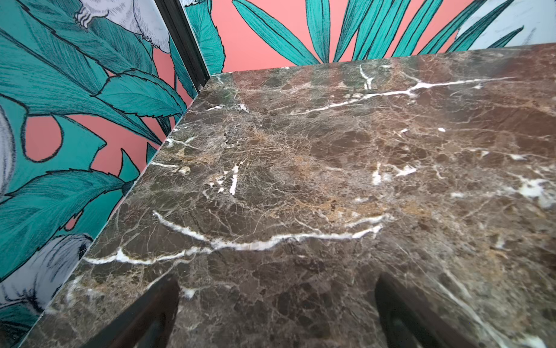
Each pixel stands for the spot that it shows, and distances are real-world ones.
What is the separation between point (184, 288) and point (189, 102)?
1.226ft

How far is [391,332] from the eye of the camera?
0.083m

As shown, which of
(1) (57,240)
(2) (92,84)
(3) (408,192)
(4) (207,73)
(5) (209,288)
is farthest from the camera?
(4) (207,73)

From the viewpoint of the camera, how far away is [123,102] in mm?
295

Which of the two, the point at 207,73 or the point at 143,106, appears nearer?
the point at 143,106

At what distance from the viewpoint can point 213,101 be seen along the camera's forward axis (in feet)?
1.150

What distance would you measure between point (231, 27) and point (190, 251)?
0.380m

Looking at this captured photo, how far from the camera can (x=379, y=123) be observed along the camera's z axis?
246mm

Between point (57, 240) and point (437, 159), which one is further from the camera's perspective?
point (57, 240)

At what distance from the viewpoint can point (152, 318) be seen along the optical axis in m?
0.072

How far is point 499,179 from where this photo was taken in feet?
0.586

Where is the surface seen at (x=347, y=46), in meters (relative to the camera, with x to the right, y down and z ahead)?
(0.128, -0.219, 0.368)

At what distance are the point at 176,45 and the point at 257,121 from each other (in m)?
0.261

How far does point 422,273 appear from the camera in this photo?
147mm

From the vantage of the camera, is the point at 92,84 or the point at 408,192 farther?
the point at 92,84

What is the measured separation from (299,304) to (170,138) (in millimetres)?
272

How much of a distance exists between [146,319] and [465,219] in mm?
215

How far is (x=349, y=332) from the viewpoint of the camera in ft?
0.441

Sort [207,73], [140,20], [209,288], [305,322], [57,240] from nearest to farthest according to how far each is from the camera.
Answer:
1. [305,322]
2. [209,288]
3. [57,240]
4. [140,20]
5. [207,73]

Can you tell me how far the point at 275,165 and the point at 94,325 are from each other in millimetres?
201

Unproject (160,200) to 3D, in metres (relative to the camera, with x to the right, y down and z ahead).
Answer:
(-0.135, 0.028, 0.231)

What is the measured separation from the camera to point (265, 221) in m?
0.192

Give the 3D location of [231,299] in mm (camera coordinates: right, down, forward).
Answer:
(-35, 89, 157)
